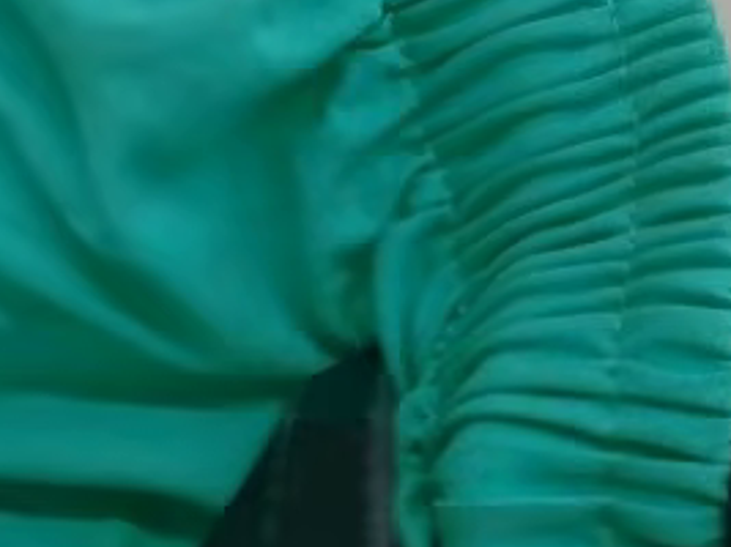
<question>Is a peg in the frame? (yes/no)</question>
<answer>No</answer>
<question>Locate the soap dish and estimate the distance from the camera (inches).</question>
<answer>I can't see the soap dish here.</answer>
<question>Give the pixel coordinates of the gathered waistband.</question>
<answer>(576,258)</answer>
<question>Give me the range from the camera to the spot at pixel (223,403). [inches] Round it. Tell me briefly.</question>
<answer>The spot at pixel (223,403) sits about 4 inches away.</answer>
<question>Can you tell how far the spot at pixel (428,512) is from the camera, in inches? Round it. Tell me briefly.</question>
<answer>Somewhere near 3 inches.</answer>
